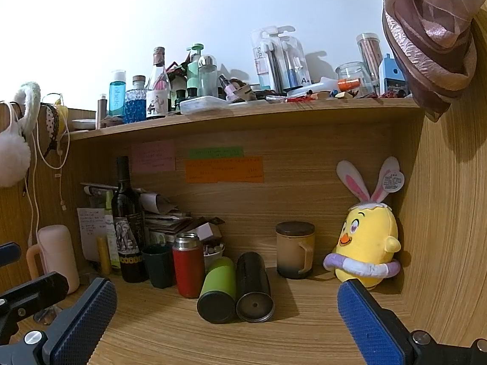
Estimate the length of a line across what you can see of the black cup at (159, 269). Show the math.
True size ≈ 10.3 cm
Edges: (156, 244), (162, 288)
Apparent size = sqrt((162 - 156)^2 + (288 - 244)^2) = 44 px
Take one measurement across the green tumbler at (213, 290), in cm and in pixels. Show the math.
True size ≈ 5.8 cm
Edges: (201, 290), (235, 290)
Apparent size = 235 - 201 = 34 px
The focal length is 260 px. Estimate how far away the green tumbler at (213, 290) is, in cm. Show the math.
Distance = focal length * true size / apparent size = 260 * 5.8 / 34 = 44.4 cm
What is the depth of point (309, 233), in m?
0.55
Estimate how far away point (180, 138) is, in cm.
69.0
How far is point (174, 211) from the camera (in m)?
0.72
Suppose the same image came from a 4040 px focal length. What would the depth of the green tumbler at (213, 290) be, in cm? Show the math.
Distance = focal length * true size / apparent size = 4040 * 5.8 / 34 = 689.2 cm
